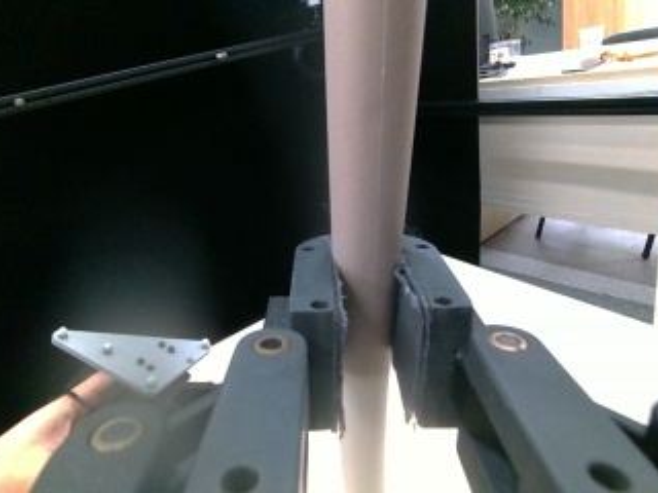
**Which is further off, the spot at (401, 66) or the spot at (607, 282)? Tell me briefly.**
the spot at (607, 282)

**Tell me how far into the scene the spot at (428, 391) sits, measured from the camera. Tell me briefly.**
Depth: 8.1 centimeters.

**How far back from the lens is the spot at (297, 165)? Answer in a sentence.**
The camera is 147.7 centimeters from the spot at (297, 165).

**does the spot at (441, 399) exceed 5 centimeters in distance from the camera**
yep

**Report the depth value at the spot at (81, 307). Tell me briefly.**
Around 116.8 centimeters.

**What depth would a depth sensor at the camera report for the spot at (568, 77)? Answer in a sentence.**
I'd say 130.6 centimeters.

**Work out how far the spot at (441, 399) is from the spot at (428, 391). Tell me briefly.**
0.3 centimeters or so.

